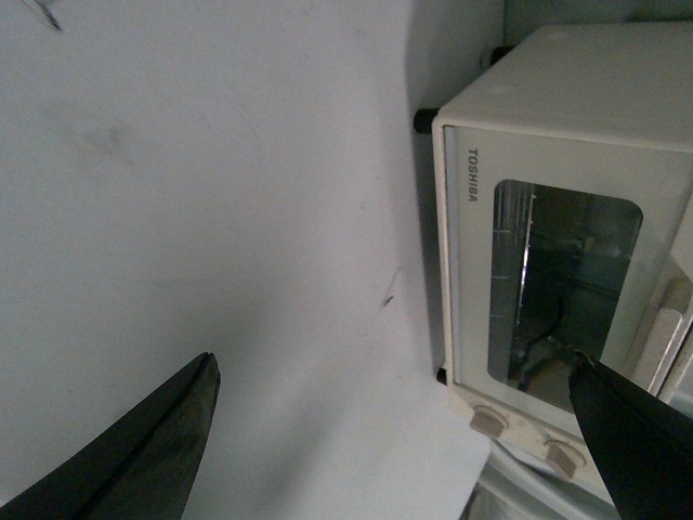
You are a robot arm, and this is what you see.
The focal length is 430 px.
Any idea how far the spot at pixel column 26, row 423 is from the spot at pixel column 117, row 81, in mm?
124 mm
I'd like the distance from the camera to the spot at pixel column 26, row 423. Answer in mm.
153 mm
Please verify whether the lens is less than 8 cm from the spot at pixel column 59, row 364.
no
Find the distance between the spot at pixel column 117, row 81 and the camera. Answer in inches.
5.8 in
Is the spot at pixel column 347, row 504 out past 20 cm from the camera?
yes
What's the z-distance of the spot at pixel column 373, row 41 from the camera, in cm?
24.9 cm
